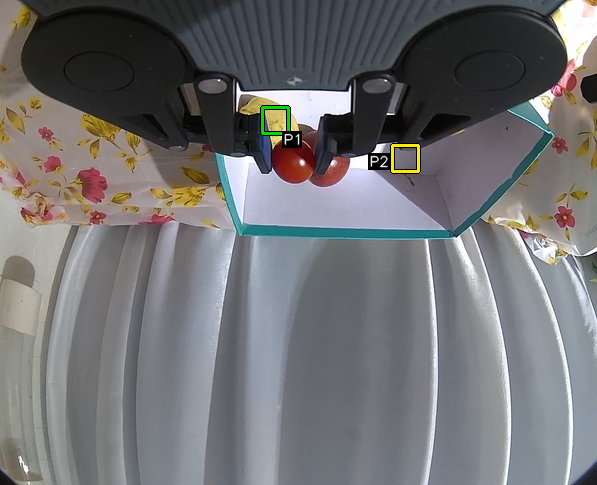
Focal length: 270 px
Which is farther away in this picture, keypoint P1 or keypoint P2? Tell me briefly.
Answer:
keypoint P2
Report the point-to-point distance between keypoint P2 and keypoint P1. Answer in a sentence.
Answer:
That's roughly 0.201 metres.
